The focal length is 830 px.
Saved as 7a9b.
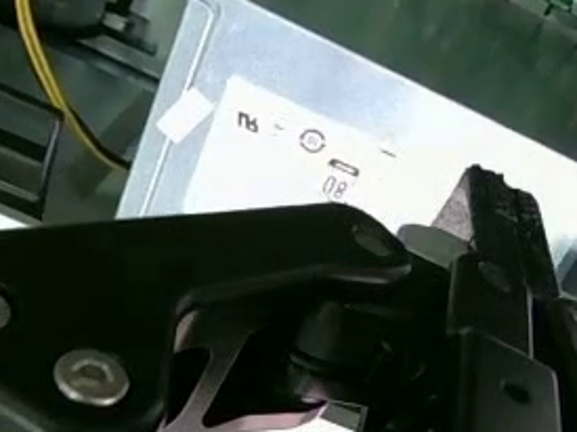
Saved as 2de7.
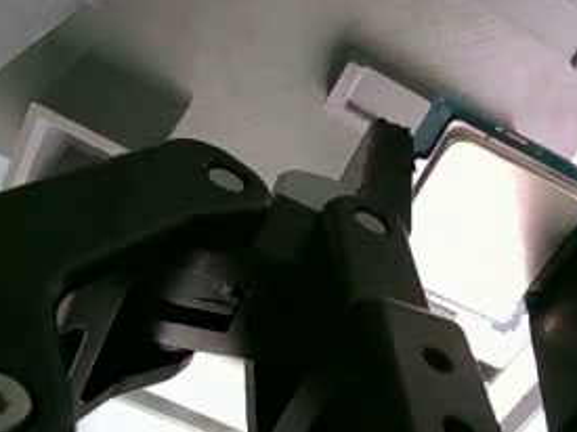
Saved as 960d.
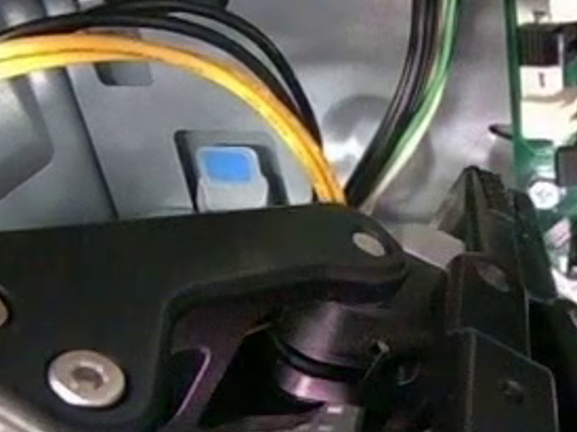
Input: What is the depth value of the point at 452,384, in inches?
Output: about 3.5 inches
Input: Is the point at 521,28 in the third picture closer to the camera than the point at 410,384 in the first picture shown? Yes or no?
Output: no
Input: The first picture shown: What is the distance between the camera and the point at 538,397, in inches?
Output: about 3.5 inches
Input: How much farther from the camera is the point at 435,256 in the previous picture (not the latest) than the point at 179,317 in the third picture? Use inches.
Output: 2.6 inches
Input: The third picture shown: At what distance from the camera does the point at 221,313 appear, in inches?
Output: about 3.7 inches
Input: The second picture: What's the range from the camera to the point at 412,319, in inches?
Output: about 3.6 inches
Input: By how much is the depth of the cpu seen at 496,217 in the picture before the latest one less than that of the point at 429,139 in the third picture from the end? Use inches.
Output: 2.7 inches
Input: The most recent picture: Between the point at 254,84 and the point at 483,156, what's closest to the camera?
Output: the point at 254,84
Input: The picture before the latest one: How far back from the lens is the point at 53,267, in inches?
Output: about 3.5 inches
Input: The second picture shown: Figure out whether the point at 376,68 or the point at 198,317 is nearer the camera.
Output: the point at 198,317
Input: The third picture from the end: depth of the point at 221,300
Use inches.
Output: about 3.8 inches
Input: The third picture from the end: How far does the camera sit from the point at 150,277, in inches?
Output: about 3.7 inches
